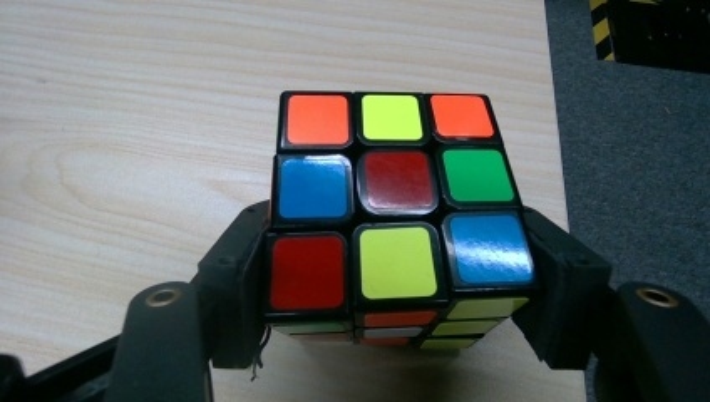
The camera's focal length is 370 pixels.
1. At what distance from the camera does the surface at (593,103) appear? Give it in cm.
100.3 cm.
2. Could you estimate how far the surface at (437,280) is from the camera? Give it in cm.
7.1 cm.
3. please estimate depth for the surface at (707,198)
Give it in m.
0.853 m.
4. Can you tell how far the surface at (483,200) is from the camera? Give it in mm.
79 mm.
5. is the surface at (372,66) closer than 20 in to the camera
Yes.
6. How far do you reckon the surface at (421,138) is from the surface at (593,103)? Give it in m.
1.151 m.
